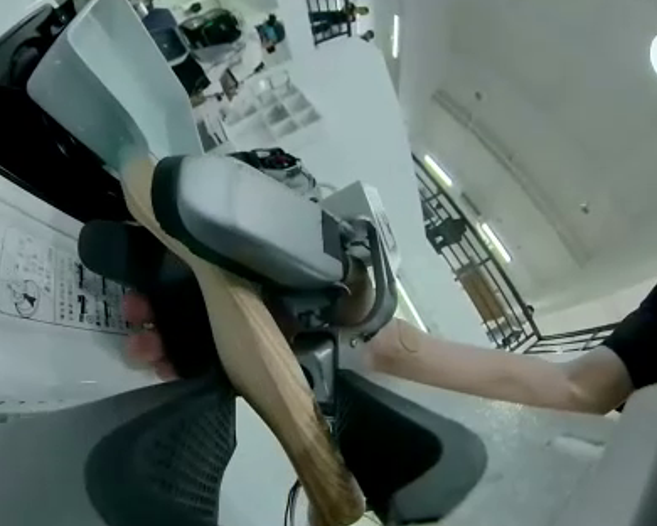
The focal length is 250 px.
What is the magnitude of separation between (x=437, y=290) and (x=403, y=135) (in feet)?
8.613

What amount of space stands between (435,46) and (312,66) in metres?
3.783

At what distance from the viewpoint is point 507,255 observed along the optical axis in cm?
649.0

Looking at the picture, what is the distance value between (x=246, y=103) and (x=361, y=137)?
1.748 meters

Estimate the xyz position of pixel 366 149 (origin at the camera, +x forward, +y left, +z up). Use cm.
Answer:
(301.6, -50.0, 140.9)

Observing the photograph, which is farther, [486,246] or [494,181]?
[494,181]

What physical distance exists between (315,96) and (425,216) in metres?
2.920

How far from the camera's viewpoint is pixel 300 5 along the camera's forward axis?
3.033 metres

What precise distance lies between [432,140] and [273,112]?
601.3 centimetres

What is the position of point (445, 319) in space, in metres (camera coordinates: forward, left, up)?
(4.304, -2.033, -0.984)

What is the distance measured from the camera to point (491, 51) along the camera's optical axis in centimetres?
397.7

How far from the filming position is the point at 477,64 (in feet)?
14.707

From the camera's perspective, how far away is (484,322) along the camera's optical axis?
13.157 ft

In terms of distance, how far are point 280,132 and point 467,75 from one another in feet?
17.100

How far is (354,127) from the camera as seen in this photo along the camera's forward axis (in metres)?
3.120

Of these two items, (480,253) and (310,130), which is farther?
(480,253)

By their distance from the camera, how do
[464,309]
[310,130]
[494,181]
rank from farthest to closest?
1. [494,181]
2. [464,309]
3. [310,130]

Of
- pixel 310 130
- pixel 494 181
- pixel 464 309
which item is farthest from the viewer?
pixel 494 181

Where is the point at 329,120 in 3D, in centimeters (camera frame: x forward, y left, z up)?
(319.0, -5.3, 194.0)

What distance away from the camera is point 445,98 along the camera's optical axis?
5909 mm

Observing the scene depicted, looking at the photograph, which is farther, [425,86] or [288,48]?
[425,86]

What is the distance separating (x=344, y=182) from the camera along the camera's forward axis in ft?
9.566

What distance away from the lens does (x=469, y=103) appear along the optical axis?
537.6 cm
